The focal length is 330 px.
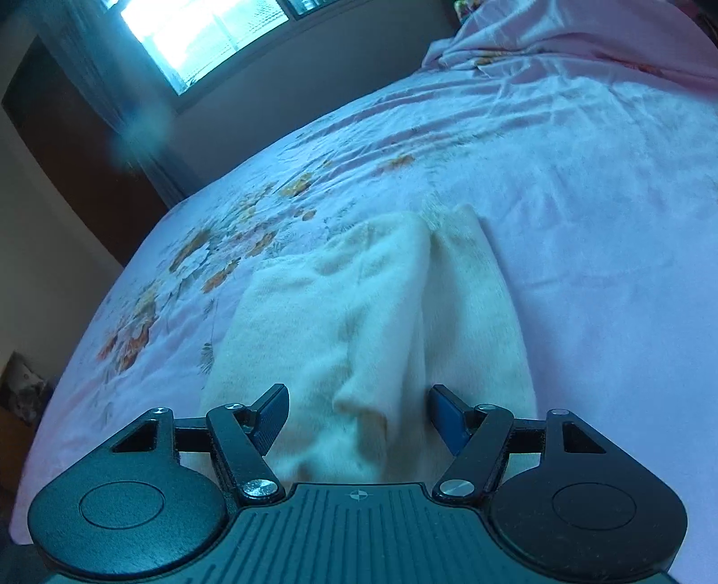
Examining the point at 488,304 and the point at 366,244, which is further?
the point at 366,244

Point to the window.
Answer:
(201, 31)

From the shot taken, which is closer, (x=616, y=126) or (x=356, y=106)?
(x=616, y=126)

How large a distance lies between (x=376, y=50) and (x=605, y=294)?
68.43 inches

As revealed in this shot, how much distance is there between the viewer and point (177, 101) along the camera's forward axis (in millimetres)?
1470

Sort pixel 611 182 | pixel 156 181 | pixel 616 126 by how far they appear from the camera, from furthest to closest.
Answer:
pixel 156 181 > pixel 616 126 > pixel 611 182

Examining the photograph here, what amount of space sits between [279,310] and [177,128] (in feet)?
6.592

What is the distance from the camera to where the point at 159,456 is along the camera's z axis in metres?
0.060

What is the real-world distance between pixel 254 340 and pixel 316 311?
4.7cm

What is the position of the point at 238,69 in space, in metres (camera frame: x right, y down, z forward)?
(-0.644, -1.301, 1.383)

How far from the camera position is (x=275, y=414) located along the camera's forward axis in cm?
12.0

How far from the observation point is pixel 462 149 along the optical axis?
13.13 inches

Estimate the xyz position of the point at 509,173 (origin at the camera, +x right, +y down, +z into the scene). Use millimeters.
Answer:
(138, -124, 265)

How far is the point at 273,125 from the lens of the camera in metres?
1.591

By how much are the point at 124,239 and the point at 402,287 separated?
106.85 inches

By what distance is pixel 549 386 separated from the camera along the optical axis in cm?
14.1

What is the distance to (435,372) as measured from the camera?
146mm

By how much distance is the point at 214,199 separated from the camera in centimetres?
87.1
